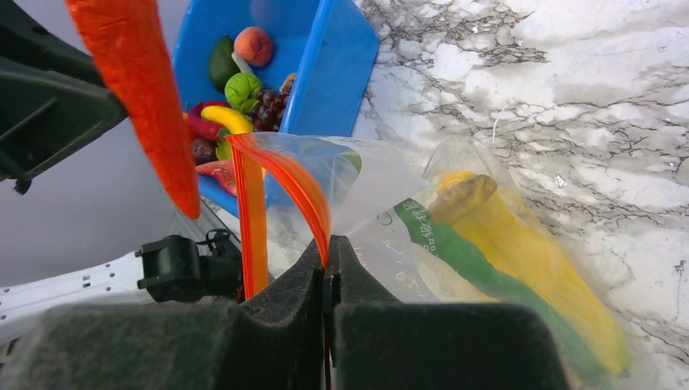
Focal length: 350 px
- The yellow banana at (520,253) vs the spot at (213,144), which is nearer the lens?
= yellow banana at (520,253)
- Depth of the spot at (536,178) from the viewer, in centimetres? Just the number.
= 31.6
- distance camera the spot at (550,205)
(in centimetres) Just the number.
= 30.5
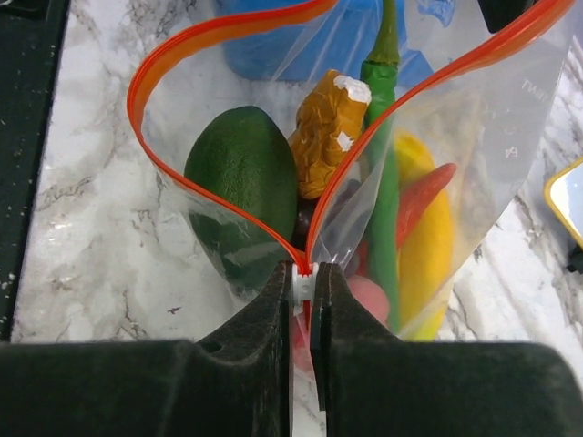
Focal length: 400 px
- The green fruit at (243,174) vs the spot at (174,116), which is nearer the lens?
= green fruit at (243,174)
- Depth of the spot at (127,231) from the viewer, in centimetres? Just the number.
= 29.8
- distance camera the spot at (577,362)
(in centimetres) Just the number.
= 36.7
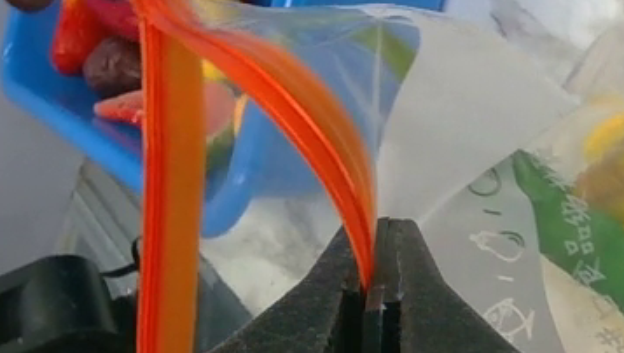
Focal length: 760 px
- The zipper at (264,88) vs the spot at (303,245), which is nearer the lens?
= zipper at (264,88)
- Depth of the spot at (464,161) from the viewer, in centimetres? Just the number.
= 18.5
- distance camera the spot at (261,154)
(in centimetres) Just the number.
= 36.6
